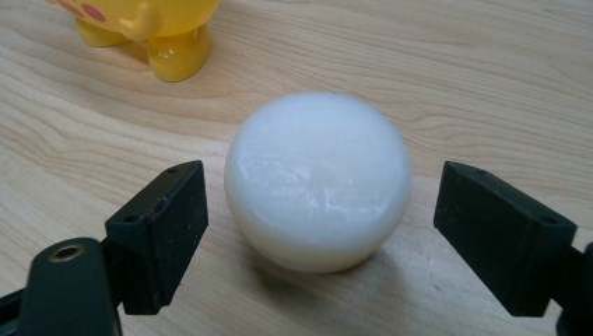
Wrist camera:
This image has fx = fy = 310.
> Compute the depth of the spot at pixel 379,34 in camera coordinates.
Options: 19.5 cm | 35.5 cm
19.5 cm
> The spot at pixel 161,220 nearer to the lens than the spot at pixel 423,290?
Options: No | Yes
Yes
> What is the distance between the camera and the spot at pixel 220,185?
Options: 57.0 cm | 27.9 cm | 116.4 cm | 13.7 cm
13.7 cm
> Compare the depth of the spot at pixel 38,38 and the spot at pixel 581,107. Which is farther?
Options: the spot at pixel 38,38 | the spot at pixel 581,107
the spot at pixel 38,38
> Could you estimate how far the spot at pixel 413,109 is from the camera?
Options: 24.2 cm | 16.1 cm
16.1 cm
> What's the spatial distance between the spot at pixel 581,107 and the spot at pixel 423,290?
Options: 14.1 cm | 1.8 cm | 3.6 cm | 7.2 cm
14.1 cm
